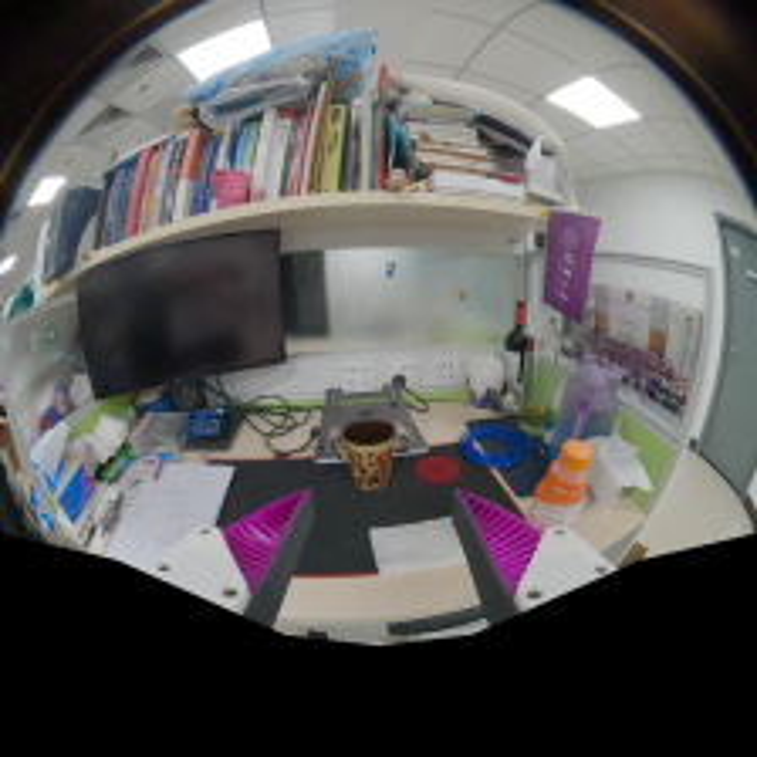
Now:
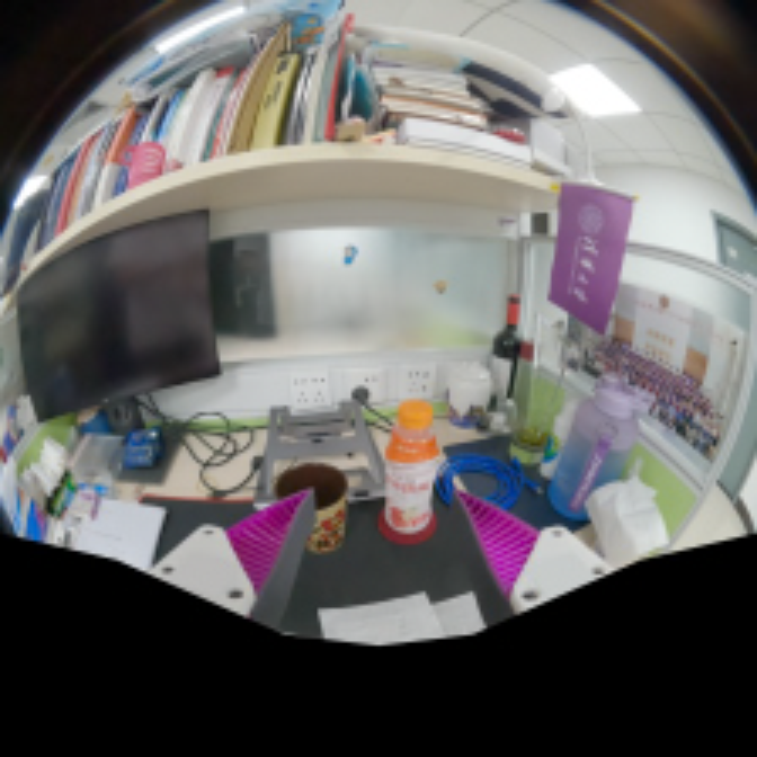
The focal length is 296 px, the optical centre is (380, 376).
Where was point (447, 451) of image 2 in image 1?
[468, 424]
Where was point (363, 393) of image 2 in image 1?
[401, 379]
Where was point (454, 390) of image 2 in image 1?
[474, 377]
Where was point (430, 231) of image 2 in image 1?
[453, 250]
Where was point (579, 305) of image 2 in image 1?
[563, 304]
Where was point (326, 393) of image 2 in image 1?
[371, 379]
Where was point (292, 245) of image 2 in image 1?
[344, 261]
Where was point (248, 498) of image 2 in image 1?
[309, 456]
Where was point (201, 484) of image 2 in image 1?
[265, 449]
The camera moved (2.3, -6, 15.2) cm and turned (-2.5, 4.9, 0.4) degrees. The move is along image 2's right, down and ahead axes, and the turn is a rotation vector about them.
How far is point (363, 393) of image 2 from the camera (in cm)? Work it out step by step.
Match in image 1: (401, 379)
Lens distortion: small
Corrected for the turn = (401, 379) rotated by (2.5, -4.9, -0.4) degrees = (376, 366)
Shift in y = 366 − 393 = -27 px
Pixels from centre = 366 − 376 = -10 px
Depth = (focal length × move down − pixels from centre × move ahead) ÷ shift = (296 × (-6) − (-10) × 15.2) ÷ (-27) = (-1776 − (-152)) ÷ (-27) = -1624 ÷ (-27) = 60.1 cm
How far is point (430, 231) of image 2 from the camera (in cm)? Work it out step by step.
Match in image 1: (453, 250)
Lens distortion: too large to triangulate
Estimated depth ≈ 54.4 cm
